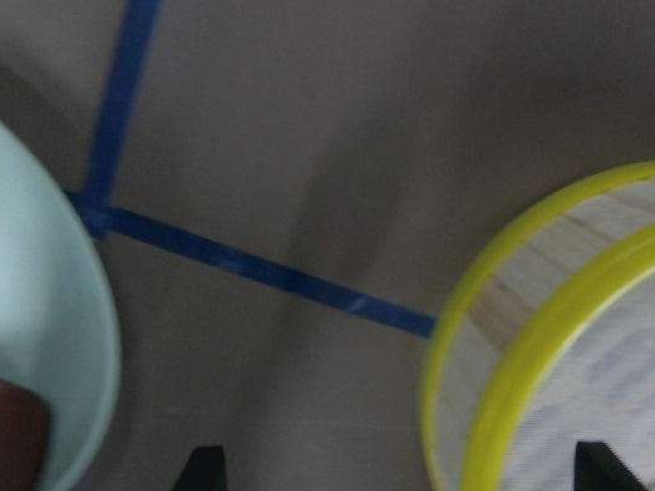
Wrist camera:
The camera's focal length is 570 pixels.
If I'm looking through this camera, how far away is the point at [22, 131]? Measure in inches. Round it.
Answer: 8 in, roughly.
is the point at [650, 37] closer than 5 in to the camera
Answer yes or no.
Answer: no
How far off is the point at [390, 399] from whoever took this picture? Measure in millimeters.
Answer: Its depth is about 250 mm.
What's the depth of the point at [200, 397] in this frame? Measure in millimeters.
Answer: Maybe 242 mm.
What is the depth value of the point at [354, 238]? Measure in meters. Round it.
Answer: 0.23 m.
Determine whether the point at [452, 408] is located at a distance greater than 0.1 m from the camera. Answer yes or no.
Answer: yes
